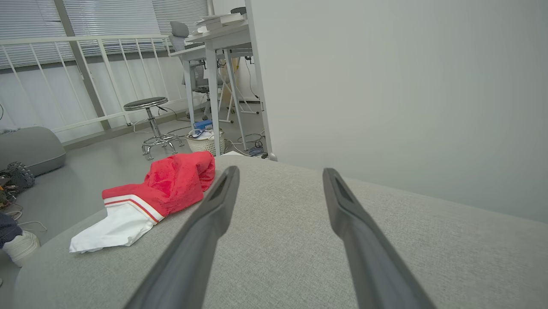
Relative to the camera, is the spot at pixel (x=46, y=123) farther off than the spot at pixel (x=492, y=107)? Yes or no?
Yes
What's the distance to the spot at pixel (x=44, y=178) from the camera position?
~1.69 meters
If I'm looking through this camera, how far away is the spot at pixel (x=117, y=297)?
~0.25 meters
Would the spot at pixel (x=406, y=124) be farther from the viewpoint than the spot at pixel (x=56, y=62)? Yes or no?
No
So how far away from us is the spot at pixel (x=46, y=124) in this picture?
~2.04 meters
Find the real distance, not the image one, between the spot at pixel (x=492, y=107) and the spot at pixel (x=56, y=62).
~3.18 meters
